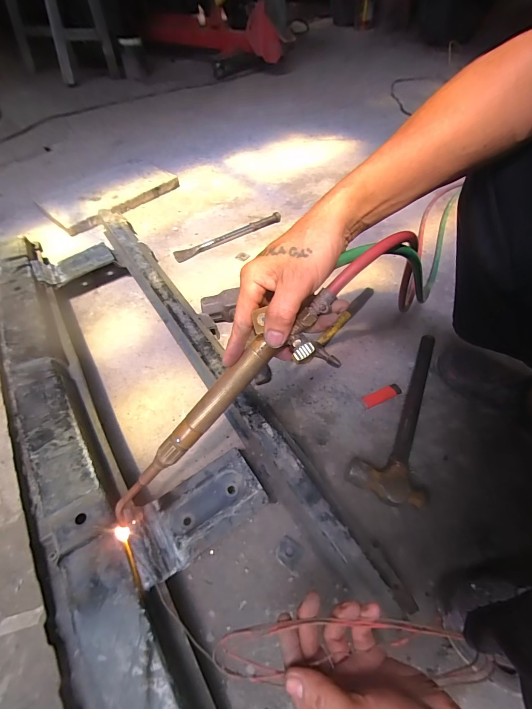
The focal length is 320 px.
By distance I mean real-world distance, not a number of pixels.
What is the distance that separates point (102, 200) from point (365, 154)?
1046 millimetres

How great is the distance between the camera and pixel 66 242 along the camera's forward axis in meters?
1.047

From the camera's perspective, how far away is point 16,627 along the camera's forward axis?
42.8 cm

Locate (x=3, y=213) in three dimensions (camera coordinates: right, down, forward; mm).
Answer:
(-952, -512, 1169)

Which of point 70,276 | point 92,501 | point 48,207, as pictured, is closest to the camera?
point 92,501

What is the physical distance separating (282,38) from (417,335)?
8.158ft

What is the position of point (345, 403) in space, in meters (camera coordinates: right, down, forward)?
(0.151, 0.093, 0.610)

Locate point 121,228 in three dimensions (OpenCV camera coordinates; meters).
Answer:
(-0.407, -0.354, 0.906)

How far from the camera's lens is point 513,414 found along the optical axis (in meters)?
0.547

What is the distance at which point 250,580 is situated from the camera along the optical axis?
0.446 m

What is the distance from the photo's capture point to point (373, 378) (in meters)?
0.645

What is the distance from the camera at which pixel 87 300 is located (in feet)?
2.741

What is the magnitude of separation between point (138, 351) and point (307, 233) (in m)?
0.560

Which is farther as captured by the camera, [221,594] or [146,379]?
[146,379]

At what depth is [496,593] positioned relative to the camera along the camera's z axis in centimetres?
38.0

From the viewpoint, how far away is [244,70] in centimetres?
214.4

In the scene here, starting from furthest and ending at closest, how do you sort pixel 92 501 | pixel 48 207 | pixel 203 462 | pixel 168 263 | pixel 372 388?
pixel 48 207, pixel 168 263, pixel 372 388, pixel 203 462, pixel 92 501

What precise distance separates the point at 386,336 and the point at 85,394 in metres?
0.614

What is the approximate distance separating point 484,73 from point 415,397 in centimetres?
47.3

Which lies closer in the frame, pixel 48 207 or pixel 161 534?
pixel 161 534

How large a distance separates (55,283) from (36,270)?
2.08 inches

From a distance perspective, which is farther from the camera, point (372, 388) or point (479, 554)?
point (372, 388)

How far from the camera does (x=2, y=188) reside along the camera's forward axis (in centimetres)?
130.5
